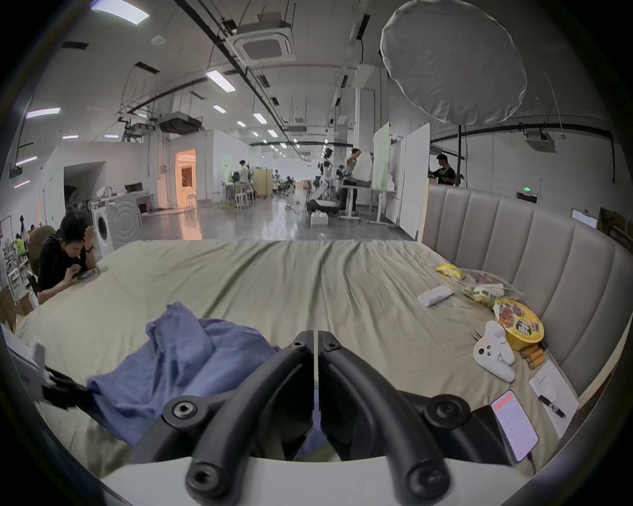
> Do you think the point at (448, 392) or the point at (238, 210) is closer to the camera?
A: the point at (448, 392) B: the point at (238, 210)
A
> Do you think the point at (263, 137) or the point at (291, 219) is closer to the camera?
A: the point at (291, 219) B: the point at (263, 137)
A
> Do you think the point at (378, 162) or the point at (454, 361) is closer to the camera?
A: the point at (378, 162) B: the point at (454, 361)
B
